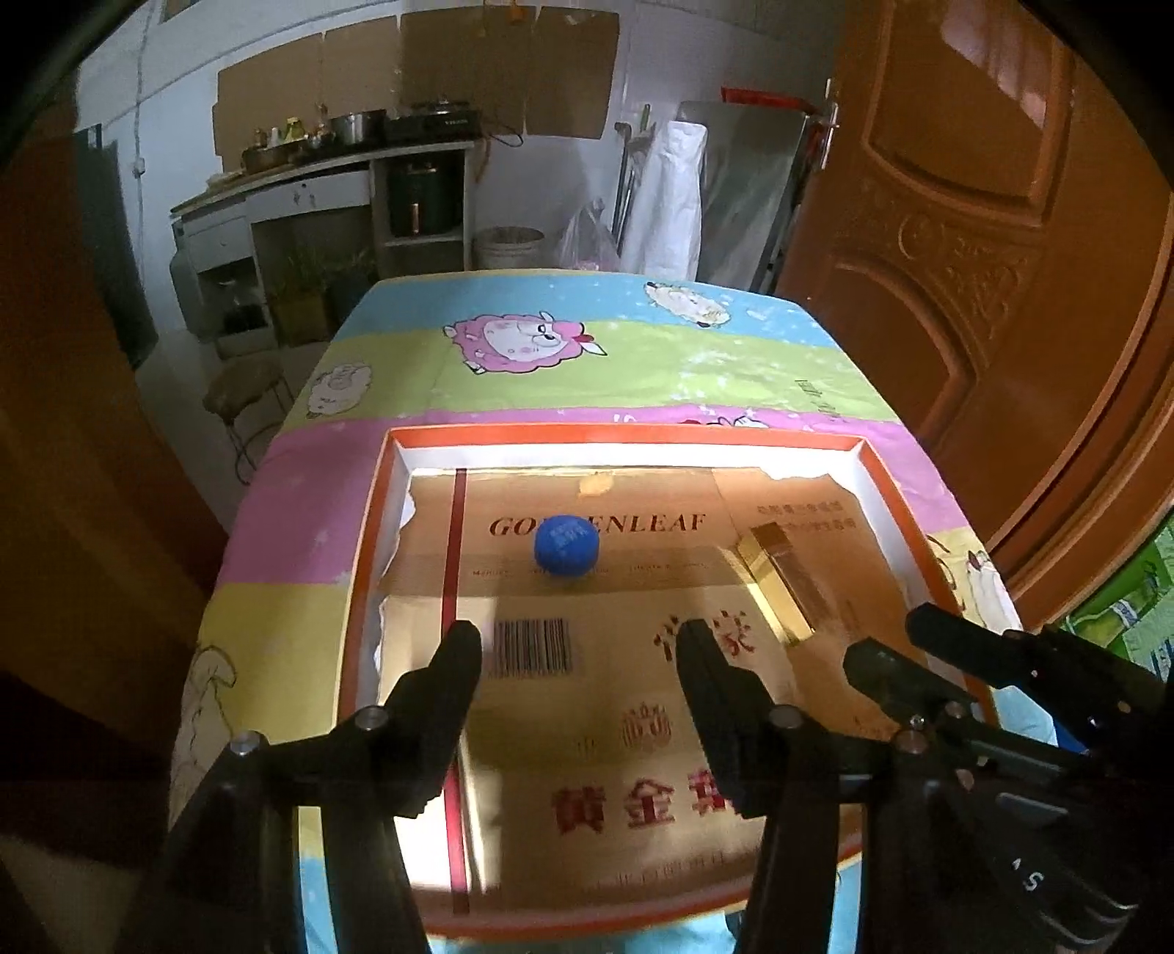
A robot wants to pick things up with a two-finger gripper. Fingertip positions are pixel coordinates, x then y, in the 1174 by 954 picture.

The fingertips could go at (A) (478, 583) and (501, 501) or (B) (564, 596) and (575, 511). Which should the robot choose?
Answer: B

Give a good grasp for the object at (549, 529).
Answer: [[511, 542], [620, 557]]

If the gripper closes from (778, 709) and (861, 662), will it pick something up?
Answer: No

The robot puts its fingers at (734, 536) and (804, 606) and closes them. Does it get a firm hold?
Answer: No

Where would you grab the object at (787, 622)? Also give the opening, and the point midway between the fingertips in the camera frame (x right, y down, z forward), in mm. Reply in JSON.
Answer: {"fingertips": [[738, 609], [819, 575]], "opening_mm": 57, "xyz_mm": [99, 39, 205]}

